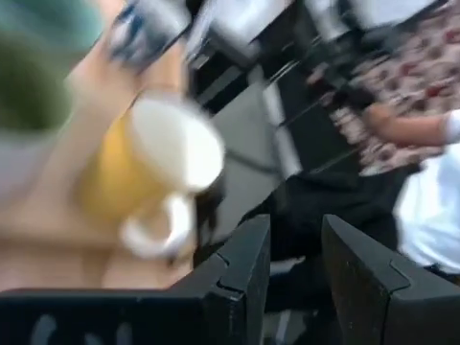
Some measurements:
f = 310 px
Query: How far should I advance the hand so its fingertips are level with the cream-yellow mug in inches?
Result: 4.9 inches
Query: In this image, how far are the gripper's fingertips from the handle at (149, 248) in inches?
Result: 10.4 inches
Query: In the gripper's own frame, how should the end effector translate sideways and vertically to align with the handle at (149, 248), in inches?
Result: left by 5.5 inches / down by 5.1 inches
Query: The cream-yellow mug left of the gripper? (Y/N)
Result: Y
